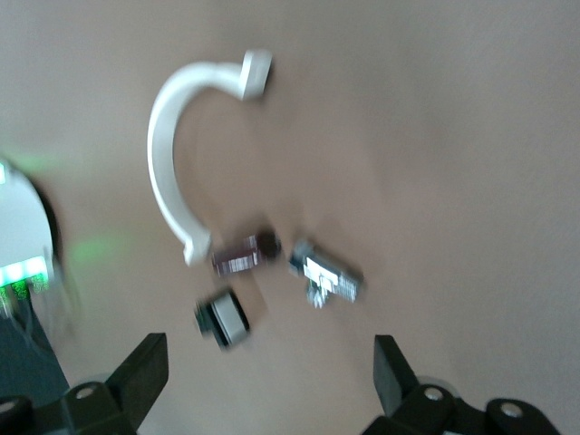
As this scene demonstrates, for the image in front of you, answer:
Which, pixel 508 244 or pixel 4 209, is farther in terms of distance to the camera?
pixel 4 209

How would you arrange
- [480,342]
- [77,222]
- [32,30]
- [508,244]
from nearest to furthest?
[508,244]
[480,342]
[32,30]
[77,222]

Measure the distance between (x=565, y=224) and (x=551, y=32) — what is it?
102mm

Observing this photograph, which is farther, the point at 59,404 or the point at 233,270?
the point at 233,270

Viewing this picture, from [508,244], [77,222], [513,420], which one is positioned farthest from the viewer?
[77,222]

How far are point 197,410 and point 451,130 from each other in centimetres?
44.7

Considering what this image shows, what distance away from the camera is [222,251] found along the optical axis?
31.6cm

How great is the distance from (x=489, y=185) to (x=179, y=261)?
30.9 cm

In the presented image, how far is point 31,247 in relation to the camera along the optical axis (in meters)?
0.50

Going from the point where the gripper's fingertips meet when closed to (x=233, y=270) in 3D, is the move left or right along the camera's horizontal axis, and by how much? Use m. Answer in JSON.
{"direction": "left", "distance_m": 0.042}

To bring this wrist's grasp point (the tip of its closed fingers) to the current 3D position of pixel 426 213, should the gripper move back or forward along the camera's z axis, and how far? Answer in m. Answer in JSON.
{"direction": "forward", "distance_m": 0.070}

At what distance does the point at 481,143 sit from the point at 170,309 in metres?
0.37

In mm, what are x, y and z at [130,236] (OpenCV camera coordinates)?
(-197, 19, 425)

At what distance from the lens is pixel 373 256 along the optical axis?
0.862 ft

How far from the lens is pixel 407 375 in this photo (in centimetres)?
11.6

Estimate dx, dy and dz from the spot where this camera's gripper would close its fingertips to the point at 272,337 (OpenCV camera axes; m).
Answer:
(-0.010, 0.052, 0.180)

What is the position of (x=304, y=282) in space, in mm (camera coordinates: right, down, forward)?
(10, 53, 305)

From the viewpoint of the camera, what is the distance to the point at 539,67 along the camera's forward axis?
0.18 metres

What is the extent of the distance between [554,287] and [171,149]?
1.069ft

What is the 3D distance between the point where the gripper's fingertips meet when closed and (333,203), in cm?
13.5

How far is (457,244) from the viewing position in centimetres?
22.9

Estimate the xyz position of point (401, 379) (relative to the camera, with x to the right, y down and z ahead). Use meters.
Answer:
(0.036, 0.052, 0.115)

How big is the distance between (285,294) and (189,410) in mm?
271

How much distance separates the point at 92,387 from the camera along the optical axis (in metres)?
0.11

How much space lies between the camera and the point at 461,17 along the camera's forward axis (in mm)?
195

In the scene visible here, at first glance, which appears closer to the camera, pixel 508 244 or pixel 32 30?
pixel 508 244

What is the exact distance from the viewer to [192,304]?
398mm
